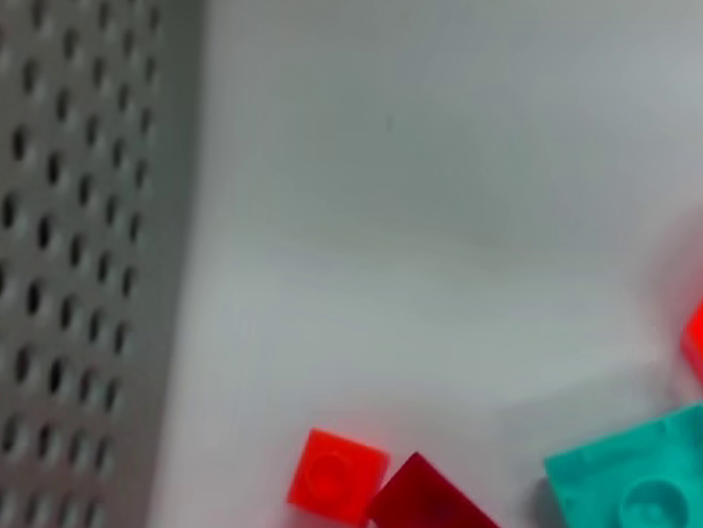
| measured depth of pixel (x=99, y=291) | 183 millimeters |
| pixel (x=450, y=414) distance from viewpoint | 216 millimeters |
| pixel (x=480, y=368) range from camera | 217 millimeters |
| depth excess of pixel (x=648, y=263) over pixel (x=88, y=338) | 36 millimeters |
